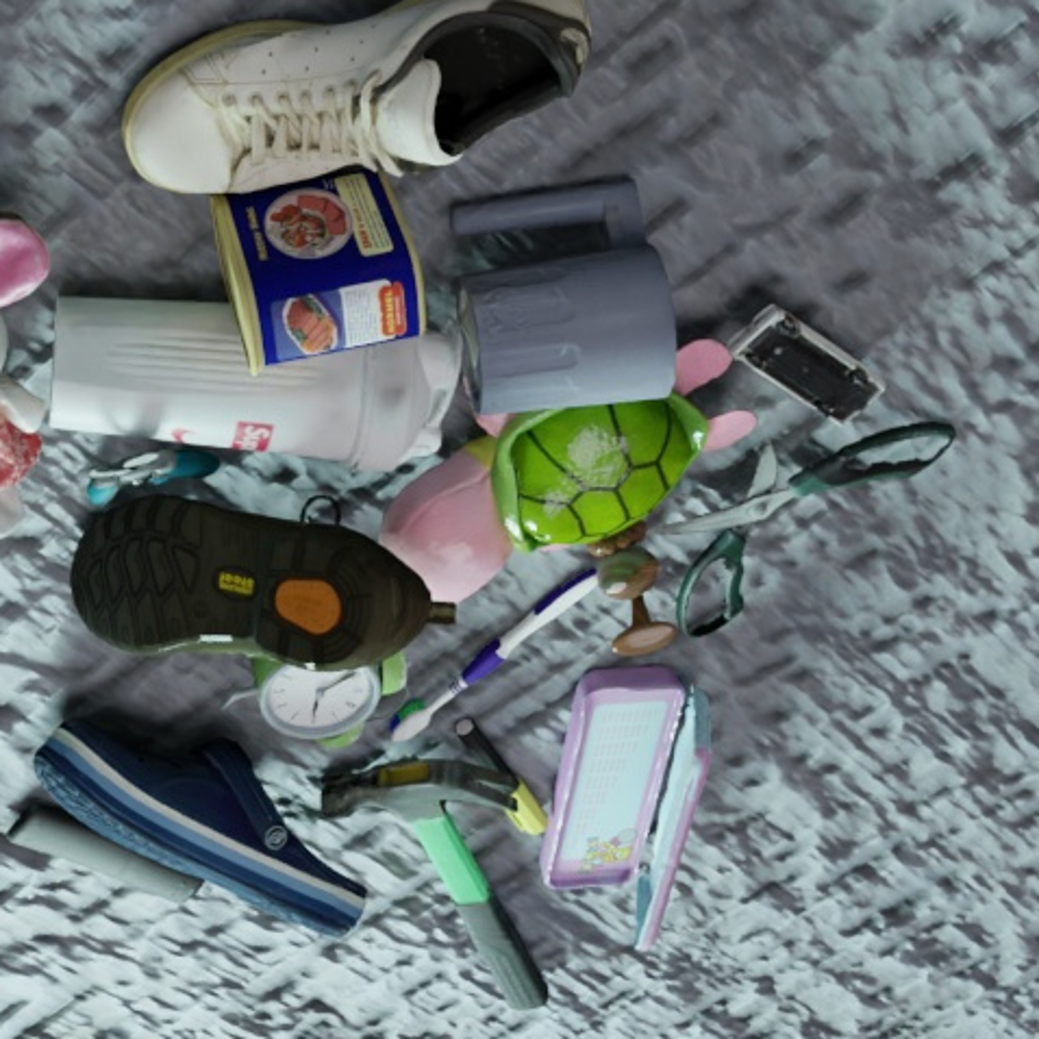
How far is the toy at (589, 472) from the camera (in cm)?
117.5
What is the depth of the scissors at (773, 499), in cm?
126.5
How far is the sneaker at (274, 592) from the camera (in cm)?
117.1
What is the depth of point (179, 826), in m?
1.289
